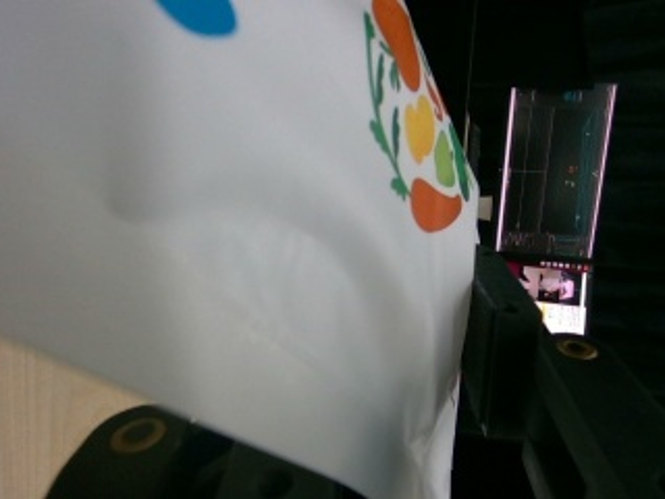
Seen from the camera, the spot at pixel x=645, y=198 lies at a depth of 223.0 centimetres.
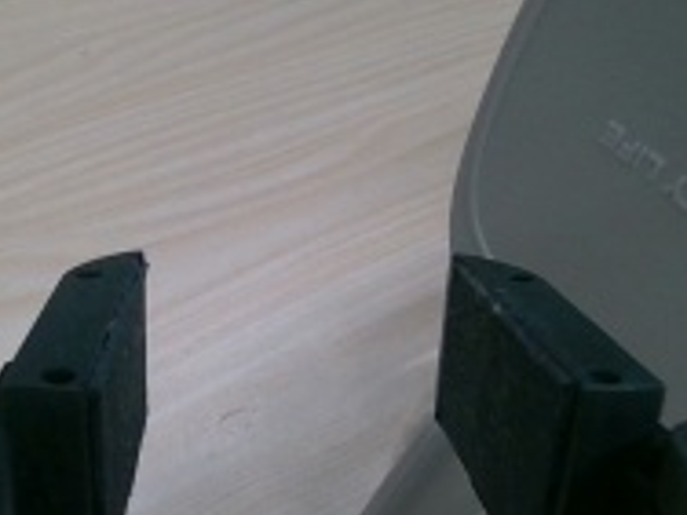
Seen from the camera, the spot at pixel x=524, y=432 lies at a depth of 8.9 centimetres.
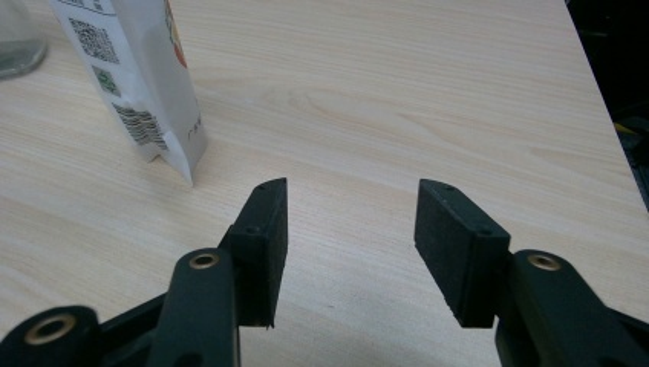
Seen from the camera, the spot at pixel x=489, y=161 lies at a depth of 20.5 centimetres.
